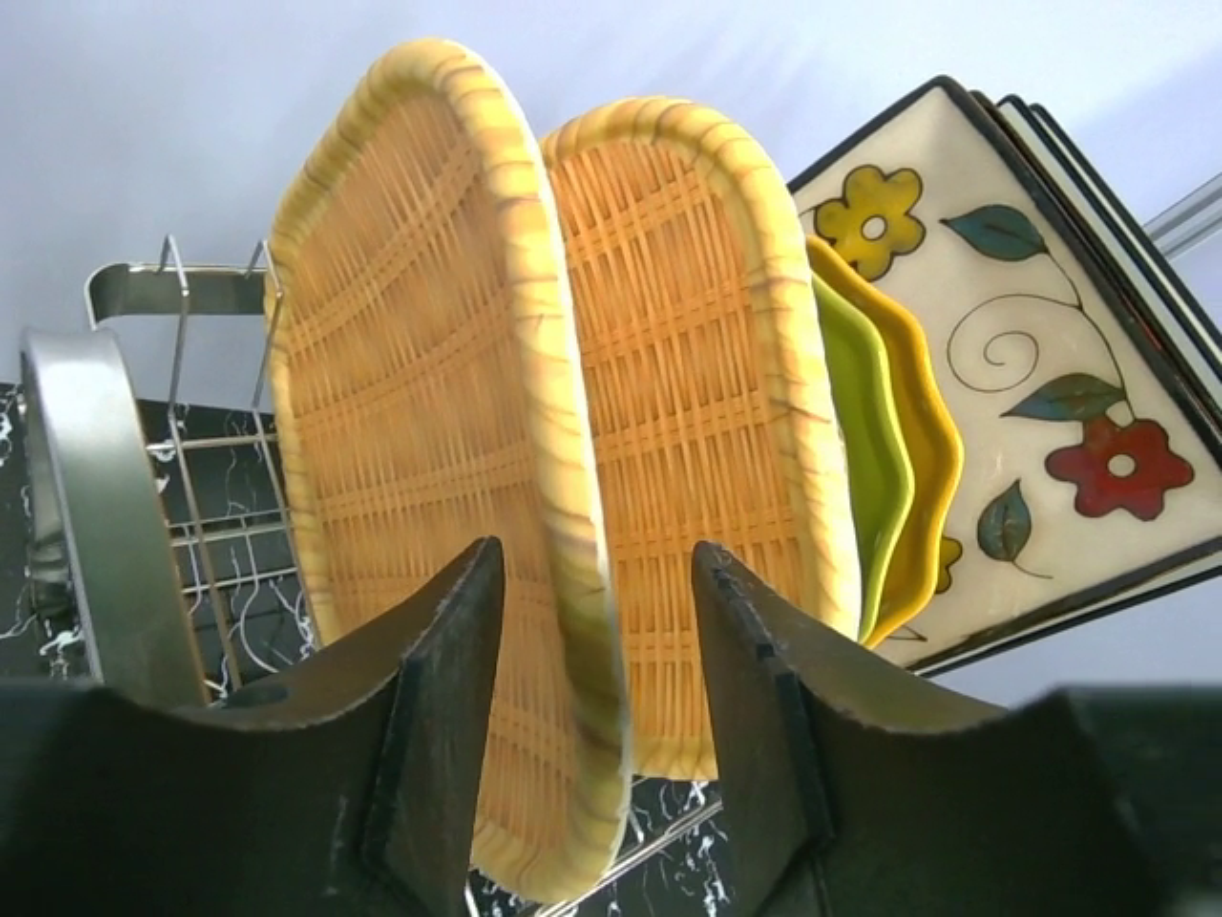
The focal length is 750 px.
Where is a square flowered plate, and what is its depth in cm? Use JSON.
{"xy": [1083, 511], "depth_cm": 27.6}
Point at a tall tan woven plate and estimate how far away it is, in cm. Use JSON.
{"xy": [426, 371], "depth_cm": 21.0}
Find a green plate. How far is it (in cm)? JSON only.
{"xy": [881, 469], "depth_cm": 23.9}
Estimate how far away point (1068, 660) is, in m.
0.72
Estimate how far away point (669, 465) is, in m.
0.22
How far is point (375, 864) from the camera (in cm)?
6.7
